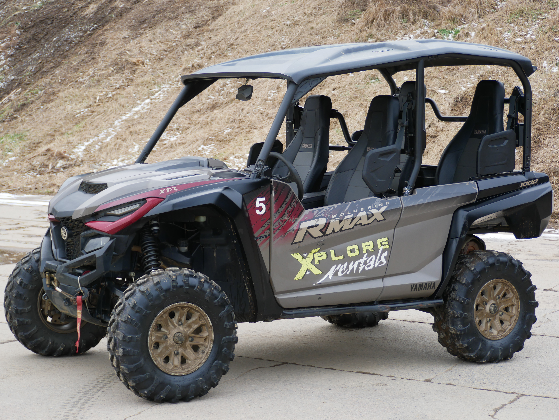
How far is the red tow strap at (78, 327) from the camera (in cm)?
730.1
